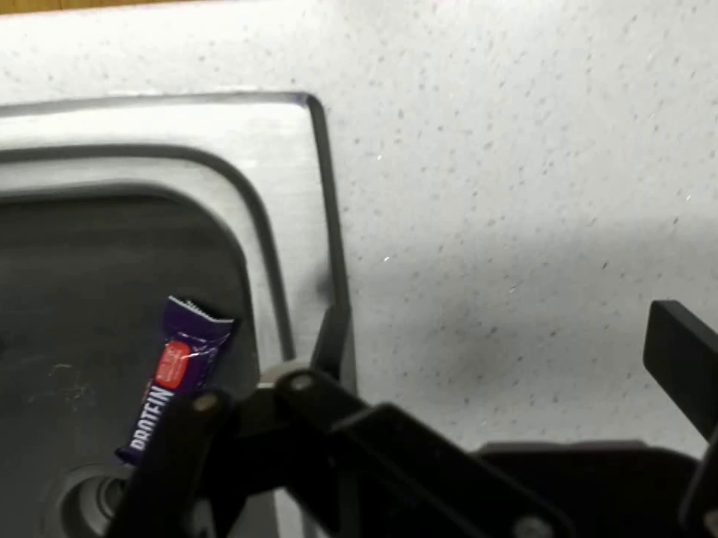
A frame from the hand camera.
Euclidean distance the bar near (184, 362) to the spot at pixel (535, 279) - 27.4 cm
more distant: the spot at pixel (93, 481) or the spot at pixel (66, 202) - The spot at pixel (93, 481)
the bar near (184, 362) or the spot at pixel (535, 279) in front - The spot at pixel (535, 279)
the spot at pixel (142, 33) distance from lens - 25.7 cm
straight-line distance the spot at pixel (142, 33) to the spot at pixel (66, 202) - 18.5 cm
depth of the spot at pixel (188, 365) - 42.3 cm
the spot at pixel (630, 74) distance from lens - 24.8 cm
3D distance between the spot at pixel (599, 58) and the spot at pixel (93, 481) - 49.7 cm
